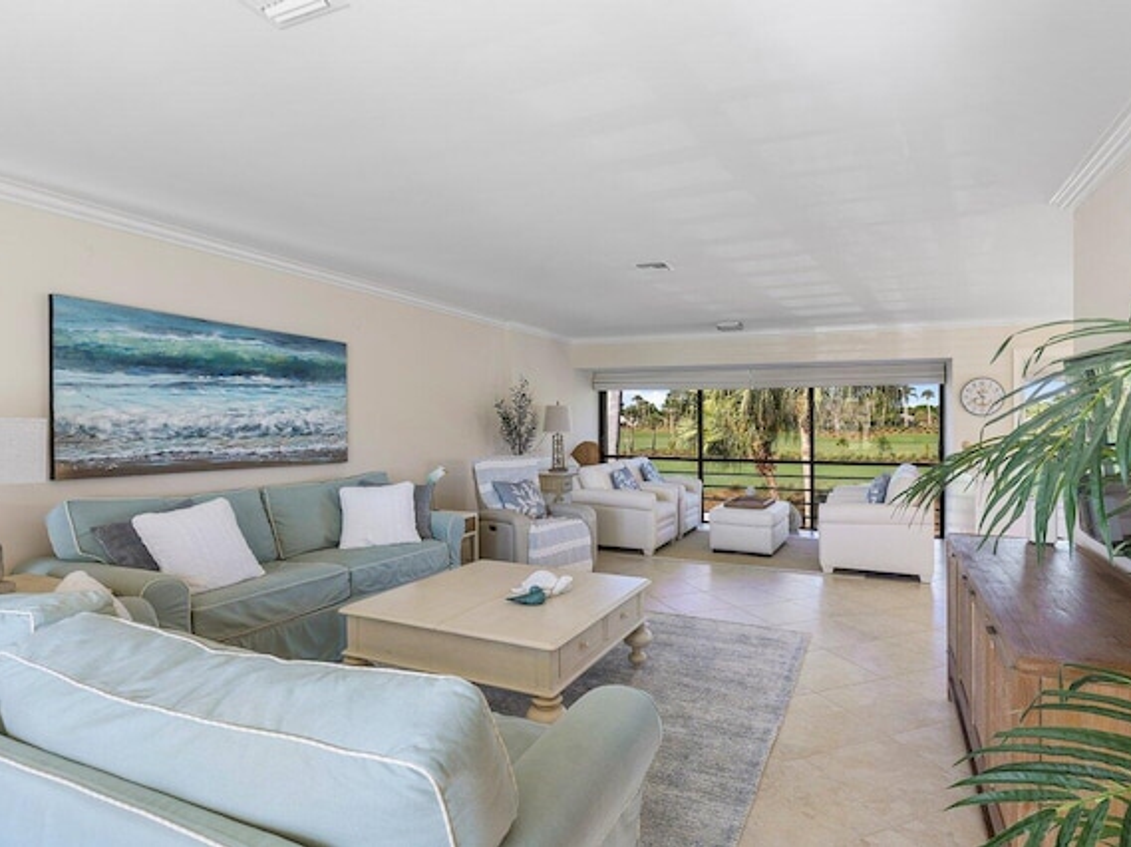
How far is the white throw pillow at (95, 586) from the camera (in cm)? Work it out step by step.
Edges: (55, 588), (131, 618)
True span ≈ 27.4 cm
Span in the image = √((131 - 55)² + (618 - 588)²) = 82 px
Focal length ≈ 610 px
Depth = focal length × true span / span in the image = 610 × 27.4 / 82 = 203.8 cm
